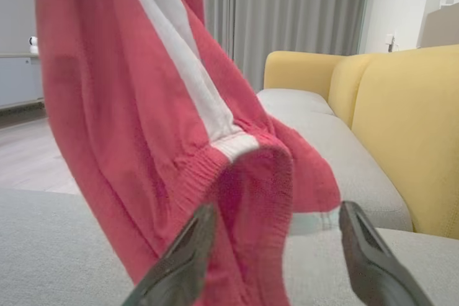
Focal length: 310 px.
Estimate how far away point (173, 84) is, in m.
0.147
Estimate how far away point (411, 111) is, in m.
0.799
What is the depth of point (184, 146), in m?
0.145
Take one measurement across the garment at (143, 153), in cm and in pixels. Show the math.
Physical size: about 10.4 cm
Endpoints: (80, 187), (255, 96)
Apparent size = sqrt((255 - 80)^2 + (187 - 96)^2) = 197 px
